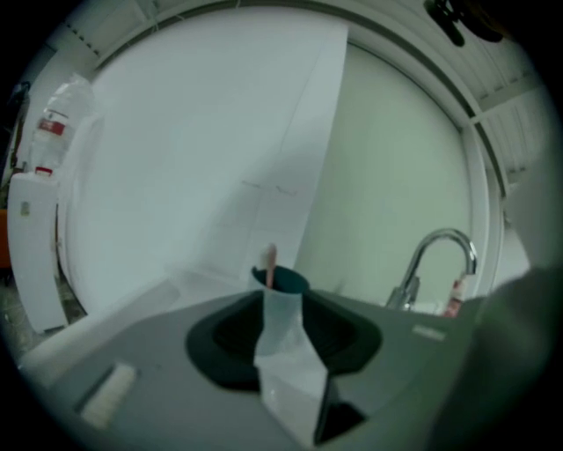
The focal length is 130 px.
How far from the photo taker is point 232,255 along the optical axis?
0.25 metres

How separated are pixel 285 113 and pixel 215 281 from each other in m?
0.39

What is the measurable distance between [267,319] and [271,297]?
0.03m

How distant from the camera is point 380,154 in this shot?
431 mm

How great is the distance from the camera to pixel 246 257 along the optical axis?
24.8 cm

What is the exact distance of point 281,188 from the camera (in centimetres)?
25.0

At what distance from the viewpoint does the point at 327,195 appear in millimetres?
413

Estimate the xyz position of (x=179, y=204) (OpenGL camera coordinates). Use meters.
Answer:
(-0.212, 0.043, -0.231)

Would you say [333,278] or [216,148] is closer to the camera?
[216,148]

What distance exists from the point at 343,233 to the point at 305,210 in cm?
23.6

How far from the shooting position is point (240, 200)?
24.7 centimetres

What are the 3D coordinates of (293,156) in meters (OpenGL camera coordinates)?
(0.022, 0.141, -0.250)

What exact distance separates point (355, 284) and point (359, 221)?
227mm

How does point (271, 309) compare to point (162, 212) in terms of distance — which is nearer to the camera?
point (271, 309)

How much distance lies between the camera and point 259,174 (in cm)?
24.8

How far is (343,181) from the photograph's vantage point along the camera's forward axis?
417 mm

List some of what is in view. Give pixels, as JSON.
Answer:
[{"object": "toothbrush", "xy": [270, 262]}]

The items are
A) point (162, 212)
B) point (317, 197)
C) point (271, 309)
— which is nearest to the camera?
point (271, 309)
